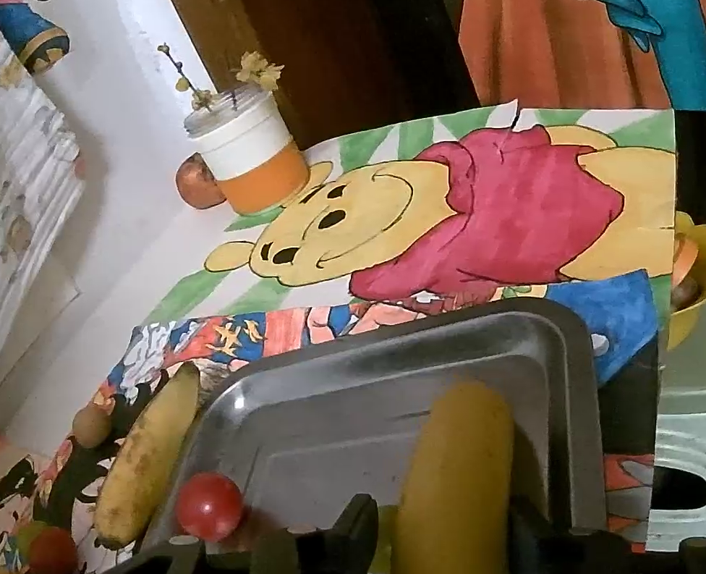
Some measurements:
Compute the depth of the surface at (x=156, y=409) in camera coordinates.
It's roughly 27.7cm from the lens.
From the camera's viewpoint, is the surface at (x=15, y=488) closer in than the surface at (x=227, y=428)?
No.
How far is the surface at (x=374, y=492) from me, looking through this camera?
About 20.4cm from the camera.
